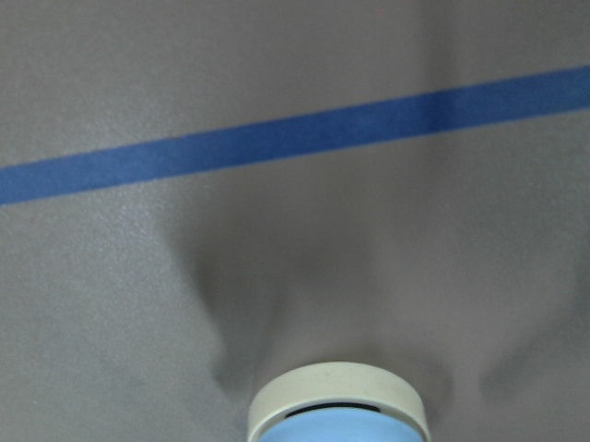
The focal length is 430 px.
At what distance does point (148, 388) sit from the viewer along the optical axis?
0.529 feet

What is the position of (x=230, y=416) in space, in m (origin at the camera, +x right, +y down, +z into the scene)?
(-0.025, 0.077, 0.170)

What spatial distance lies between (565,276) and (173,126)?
0.411 ft

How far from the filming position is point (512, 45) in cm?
9.9

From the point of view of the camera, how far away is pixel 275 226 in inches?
4.89

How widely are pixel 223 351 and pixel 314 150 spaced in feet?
0.266

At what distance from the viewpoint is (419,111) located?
107 mm

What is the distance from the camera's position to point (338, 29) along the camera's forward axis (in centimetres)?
9.7

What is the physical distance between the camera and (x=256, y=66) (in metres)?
0.101

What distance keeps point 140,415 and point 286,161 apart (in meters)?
0.124

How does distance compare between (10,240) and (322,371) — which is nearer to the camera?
(10,240)

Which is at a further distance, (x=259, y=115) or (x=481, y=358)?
(x=481, y=358)

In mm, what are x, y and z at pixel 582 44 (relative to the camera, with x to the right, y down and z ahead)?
(66, -41, 98)

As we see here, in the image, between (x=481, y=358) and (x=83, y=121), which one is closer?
(x=83, y=121)

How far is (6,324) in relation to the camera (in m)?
0.144

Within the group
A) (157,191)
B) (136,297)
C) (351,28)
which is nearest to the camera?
(351,28)

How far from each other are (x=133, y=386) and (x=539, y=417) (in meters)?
0.160

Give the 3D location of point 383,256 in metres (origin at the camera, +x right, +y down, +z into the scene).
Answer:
(0.027, 0.010, 0.130)

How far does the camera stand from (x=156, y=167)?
0.375 ft

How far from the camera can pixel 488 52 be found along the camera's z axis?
0.100 meters

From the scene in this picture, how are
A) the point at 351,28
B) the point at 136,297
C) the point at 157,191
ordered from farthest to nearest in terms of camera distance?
the point at 136,297
the point at 157,191
the point at 351,28

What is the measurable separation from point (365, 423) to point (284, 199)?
0.255ft

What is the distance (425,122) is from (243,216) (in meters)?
0.055
